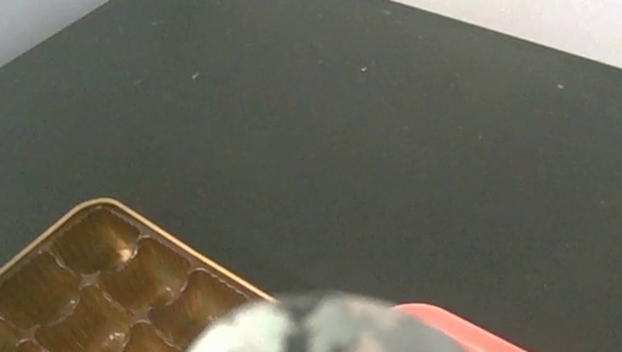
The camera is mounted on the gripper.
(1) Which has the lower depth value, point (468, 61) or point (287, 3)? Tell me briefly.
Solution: point (468, 61)
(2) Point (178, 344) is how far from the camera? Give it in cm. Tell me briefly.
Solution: Point (178, 344) sits about 36.0 centimeters away.
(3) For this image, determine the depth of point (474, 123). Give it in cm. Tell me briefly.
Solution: The depth is 49.0 centimeters.
